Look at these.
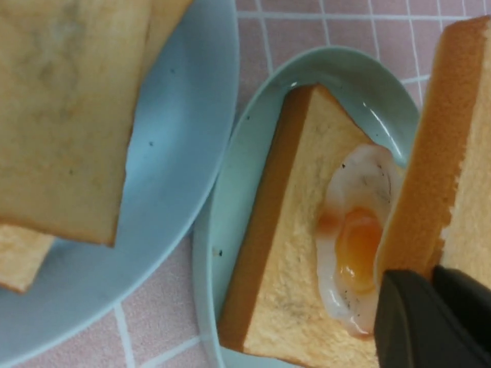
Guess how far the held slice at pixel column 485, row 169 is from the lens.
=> The camera is 0.144m from the held slice at pixel column 485, row 169.
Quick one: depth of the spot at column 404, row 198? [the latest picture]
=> The spot at column 404, row 198 sits about 0.128m away.
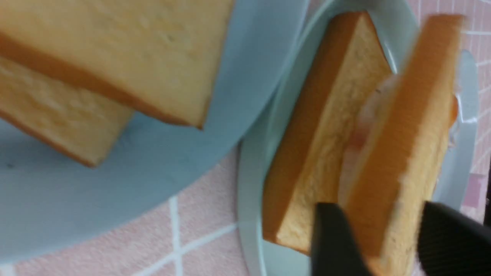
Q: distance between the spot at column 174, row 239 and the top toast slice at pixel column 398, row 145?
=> Approximately 0.085m.
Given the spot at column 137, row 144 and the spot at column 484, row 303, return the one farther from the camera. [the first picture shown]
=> The farther one is the spot at column 137, row 144.
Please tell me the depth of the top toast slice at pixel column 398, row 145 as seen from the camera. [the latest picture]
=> Its depth is about 0.123m.
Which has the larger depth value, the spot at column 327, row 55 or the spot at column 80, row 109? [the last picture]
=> The farther one is the spot at column 327, row 55.
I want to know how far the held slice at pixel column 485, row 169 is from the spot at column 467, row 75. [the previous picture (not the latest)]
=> Close to 0.030m.
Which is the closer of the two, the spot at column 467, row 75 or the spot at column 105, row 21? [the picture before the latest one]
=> The spot at column 105, row 21, by the look of it.
